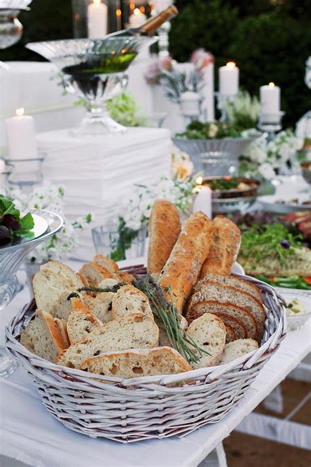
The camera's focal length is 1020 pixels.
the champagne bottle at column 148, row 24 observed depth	8.6ft
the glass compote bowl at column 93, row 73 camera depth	8.3ft
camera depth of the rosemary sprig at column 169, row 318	5.4ft
